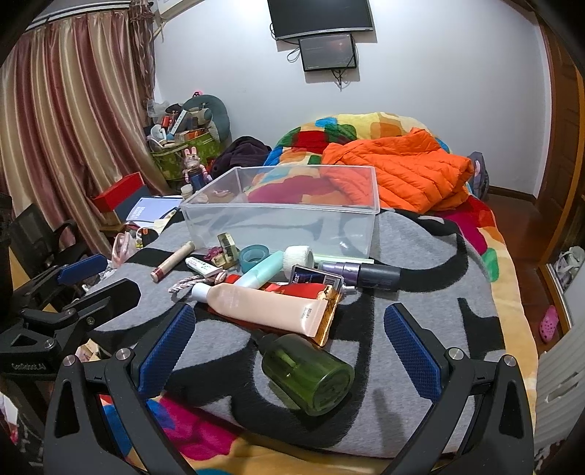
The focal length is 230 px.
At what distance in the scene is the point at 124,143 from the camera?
4.487 feet

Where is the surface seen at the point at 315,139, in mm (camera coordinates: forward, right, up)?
(864, 115, 426)

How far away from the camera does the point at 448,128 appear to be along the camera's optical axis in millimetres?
1281

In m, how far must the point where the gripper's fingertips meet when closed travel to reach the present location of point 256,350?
0.083

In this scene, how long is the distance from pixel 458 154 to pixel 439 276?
187.1cm

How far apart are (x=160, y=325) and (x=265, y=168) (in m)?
0.353

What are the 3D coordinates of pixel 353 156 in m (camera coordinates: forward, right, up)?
(0.618, 0.194, 0.254)

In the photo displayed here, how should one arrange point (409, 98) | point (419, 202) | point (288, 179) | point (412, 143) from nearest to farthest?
point (288, 179) → point (419, 202) → point (412, 143) → point (409, 98)

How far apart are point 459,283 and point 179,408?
314mm

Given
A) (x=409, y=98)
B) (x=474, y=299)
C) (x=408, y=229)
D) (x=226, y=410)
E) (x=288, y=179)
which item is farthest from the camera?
(x=409, y=98)

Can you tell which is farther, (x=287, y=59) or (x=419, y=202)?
(x=287, y=59)

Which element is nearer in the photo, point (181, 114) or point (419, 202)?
point (419, 202)

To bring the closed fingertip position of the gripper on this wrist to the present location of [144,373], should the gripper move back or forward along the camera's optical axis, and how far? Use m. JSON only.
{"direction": "back", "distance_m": 0.072}

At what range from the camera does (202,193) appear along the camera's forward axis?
326 mm

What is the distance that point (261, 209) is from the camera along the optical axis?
25.7 cm

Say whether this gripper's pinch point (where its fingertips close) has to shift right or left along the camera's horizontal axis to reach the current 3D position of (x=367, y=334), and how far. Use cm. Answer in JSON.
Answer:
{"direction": "right", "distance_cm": 7.1}

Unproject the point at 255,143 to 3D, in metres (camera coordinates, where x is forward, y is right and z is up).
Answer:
(1.174, -0.178, 0.556)

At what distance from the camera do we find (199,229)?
0.310 m

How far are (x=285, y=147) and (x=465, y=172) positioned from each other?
69.9cm

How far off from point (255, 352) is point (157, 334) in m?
0.121

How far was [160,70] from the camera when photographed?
59.82 inches

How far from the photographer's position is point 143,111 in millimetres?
1572

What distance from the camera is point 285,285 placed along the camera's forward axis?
8.69 inches

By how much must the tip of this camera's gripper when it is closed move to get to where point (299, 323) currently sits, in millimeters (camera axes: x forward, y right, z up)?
(33, 8, -25)

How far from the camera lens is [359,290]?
225mm

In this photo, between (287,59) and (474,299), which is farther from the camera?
(287,59)
